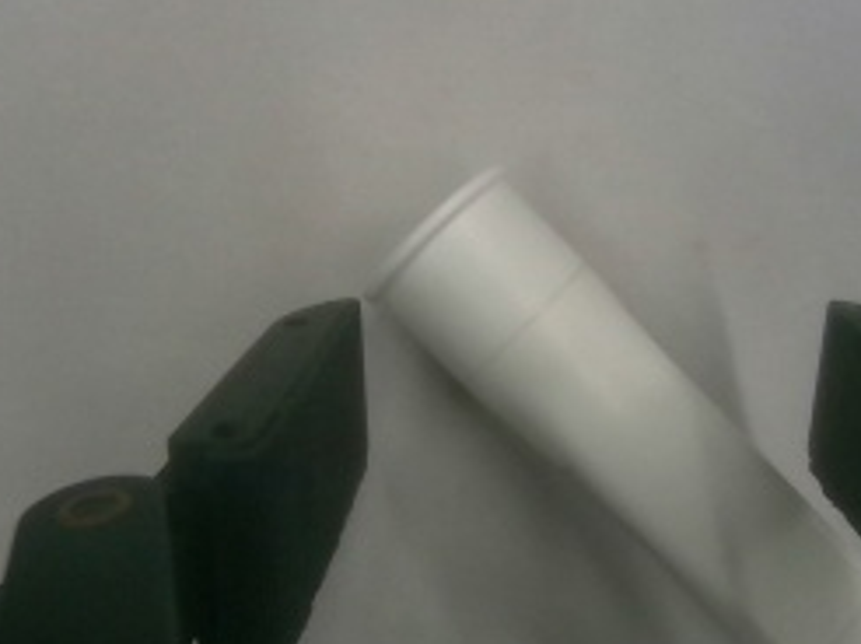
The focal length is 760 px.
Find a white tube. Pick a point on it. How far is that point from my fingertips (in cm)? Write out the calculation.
Where the fingertips would meet: at (580, 356), depth ~ 11.2 cm
White tube: at (488, 288), depth ~ 9.5 cm
Forward = object depth - fingertip depth = 9.5 - 11.2 = -1.7 cm
Right of the fingertips ~ -1.3 cm
Down from the fingertips ~ -1.0 cm
Straight-line distance = sqrt(forward**2 + right**2 + down**2) = sqrt((-1.7)**2 + (-1.3)**2 + (-1.0)**2) = 2.4 cm
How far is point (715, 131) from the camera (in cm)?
12.8
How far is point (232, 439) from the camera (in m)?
0.063
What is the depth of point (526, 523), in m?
0.117
